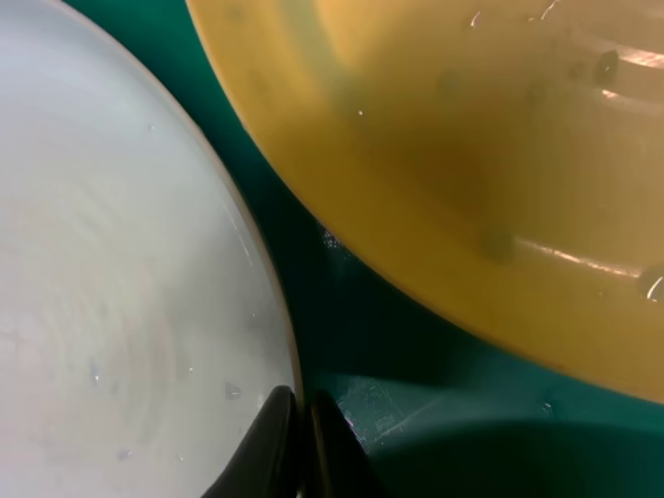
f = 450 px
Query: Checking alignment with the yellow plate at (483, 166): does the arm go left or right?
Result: right
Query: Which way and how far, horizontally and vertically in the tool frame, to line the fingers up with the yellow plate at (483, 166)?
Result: right 1.4 inches; up 2.0 inches
